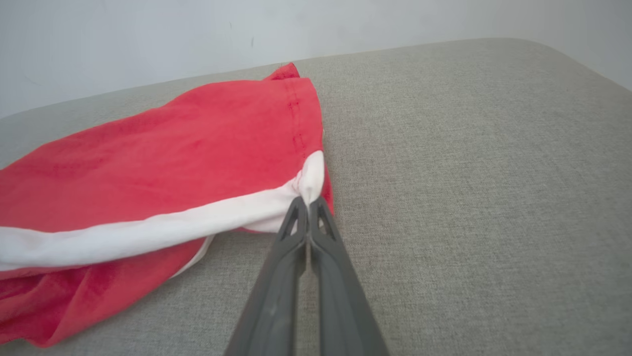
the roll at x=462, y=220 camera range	Not in frame.
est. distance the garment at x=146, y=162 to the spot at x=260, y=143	9.2 cm.
